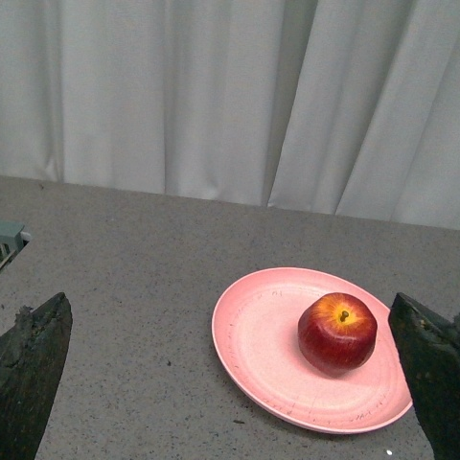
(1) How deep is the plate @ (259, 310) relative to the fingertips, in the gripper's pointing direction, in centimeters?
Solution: approximately 29.4 centimeters
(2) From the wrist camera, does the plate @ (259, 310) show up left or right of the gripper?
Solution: right
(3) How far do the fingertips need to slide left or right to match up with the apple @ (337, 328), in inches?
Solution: right by 5.4 inches
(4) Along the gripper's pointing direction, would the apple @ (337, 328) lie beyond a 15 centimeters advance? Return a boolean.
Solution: true
